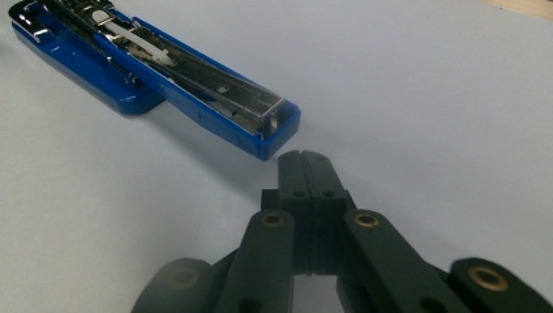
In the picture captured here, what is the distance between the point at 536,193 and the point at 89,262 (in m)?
0.198

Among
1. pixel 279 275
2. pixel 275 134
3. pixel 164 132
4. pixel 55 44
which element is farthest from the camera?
pixel 55 44

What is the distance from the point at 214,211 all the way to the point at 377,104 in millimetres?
109

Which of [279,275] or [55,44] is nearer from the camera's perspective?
[279,275]

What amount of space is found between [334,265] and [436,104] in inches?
5.19

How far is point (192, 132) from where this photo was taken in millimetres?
148

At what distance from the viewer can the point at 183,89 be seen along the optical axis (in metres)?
0.121

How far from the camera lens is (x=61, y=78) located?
17.0 centimetres

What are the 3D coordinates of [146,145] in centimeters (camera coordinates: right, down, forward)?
(-6.5, -0.5, 14.3)

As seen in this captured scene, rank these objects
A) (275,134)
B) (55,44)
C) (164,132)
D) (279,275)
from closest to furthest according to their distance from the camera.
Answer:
1. (279,275)
2. (275,134)
3. (164,132)
4. (55,44)

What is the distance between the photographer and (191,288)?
0.169 feet

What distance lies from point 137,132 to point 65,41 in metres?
0.082

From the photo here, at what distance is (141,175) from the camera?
133mm

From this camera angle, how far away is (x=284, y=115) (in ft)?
0.355

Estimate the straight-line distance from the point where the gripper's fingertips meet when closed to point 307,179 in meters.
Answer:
0.027

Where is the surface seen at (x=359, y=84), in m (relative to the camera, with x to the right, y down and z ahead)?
(0.051, -0.044, 0.174)

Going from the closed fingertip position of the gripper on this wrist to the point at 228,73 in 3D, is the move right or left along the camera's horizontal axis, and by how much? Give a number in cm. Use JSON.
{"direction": "left", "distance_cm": 2.9}

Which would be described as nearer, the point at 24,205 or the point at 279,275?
the point at 279,275

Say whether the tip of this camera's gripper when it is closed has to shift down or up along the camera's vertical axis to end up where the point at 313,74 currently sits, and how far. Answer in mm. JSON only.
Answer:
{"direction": "up", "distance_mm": 57}

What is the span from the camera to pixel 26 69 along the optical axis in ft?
0.570

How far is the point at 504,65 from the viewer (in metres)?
0.188

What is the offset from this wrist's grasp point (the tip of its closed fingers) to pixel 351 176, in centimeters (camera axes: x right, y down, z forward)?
(2.7, 0.3, 2.3)

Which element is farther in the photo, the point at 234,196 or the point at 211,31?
the point at 211,31

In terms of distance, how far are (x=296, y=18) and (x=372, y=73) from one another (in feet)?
0.254

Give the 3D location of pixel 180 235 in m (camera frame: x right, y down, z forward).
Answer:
(-0.039, 0.033, 0.117)

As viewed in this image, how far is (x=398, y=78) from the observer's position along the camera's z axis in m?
0.178

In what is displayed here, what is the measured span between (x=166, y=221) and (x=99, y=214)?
2.9 centimetres
